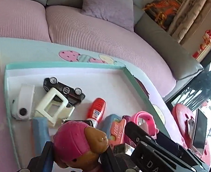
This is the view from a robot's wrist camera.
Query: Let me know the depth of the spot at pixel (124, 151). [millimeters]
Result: 180 millimeters
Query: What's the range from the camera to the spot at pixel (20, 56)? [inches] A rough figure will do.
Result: 10 inches
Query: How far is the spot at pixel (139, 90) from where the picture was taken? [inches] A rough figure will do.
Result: 14 inches
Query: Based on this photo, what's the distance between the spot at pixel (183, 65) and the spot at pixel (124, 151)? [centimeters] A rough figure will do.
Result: 88 centimeters
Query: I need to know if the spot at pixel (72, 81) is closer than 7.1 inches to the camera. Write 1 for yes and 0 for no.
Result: 0
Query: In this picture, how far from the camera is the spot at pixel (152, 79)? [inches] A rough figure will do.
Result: 28 inches
